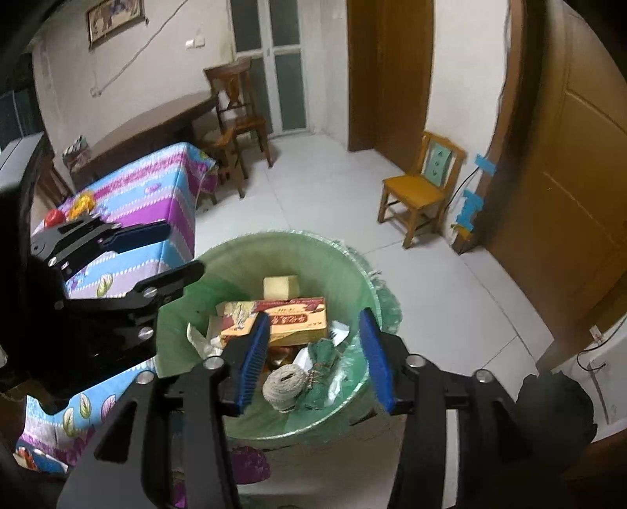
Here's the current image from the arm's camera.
Point (405, 77) is farther from the camera than point (436, 329) by 29 cm.
Point (406, 161) is farther from the camera than point (247, 395) by 146 cm.
Point (306, 182) is farther from the camera than point (189, 366) by 138 cm.
From where the picture was taken, point (283, 81) is about 180 cm away.
